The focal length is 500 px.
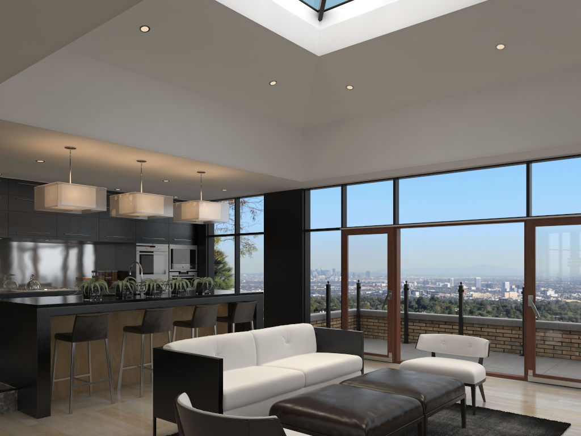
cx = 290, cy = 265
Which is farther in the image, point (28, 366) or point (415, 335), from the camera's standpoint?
point (415, 335)

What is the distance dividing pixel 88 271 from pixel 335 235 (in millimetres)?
4525

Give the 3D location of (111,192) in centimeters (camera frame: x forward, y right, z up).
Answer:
(867, -310, 127)

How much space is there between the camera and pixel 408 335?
365 inches

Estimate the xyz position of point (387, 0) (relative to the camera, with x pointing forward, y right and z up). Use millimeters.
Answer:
(5324, 1028, 2823)

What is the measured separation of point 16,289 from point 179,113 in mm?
4265

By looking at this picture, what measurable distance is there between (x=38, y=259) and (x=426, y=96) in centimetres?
661

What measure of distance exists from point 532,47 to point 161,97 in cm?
405

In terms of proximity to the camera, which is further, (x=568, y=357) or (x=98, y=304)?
(x=568, y=357)

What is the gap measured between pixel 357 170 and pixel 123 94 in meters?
3.29

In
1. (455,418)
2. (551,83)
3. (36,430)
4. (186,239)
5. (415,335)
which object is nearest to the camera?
(36,430)

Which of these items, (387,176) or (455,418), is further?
(387,176)

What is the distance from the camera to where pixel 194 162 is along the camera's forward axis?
6.32 m

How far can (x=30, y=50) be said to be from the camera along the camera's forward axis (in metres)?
3.04

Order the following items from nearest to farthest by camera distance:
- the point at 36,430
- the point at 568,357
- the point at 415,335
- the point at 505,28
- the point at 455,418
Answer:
the point at 36,430
the point at 455,418
the point at 505,28
the point at 568,357
the point at 415,335

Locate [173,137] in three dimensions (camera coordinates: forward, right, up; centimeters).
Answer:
(590, -137, 151)

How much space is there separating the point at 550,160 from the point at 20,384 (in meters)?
6.40

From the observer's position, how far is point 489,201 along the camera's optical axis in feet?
21.5

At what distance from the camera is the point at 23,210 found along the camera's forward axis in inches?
297

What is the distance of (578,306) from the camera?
229 inches

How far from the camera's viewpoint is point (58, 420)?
4.65 meters

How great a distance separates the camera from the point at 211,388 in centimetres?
372

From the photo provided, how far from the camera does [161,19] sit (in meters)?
4.79
